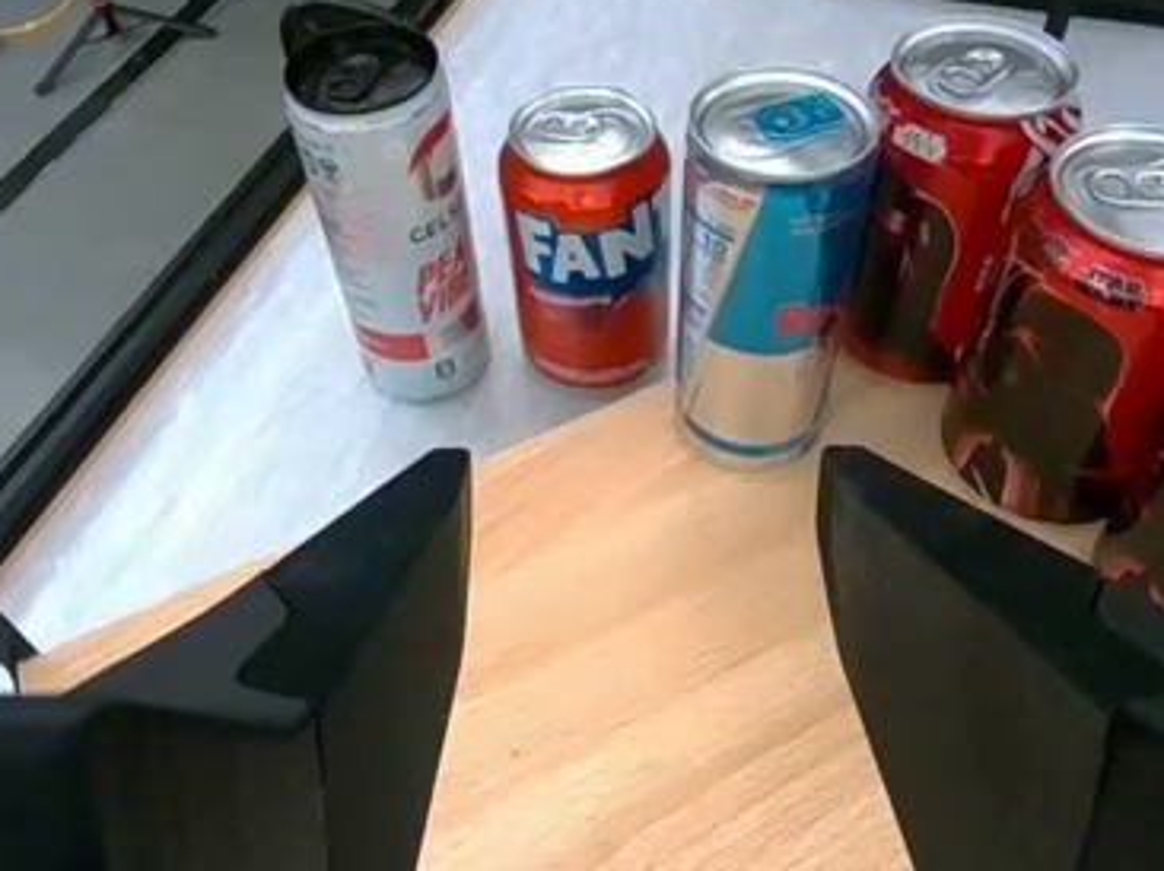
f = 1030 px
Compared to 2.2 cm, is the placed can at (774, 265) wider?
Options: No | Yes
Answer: Yes
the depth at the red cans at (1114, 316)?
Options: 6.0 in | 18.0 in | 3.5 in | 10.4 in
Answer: 10.4 in
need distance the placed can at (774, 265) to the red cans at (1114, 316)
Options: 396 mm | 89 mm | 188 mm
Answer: 89 mm
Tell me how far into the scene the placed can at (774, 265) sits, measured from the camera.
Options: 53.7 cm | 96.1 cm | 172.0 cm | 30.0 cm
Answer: 30.0 cm
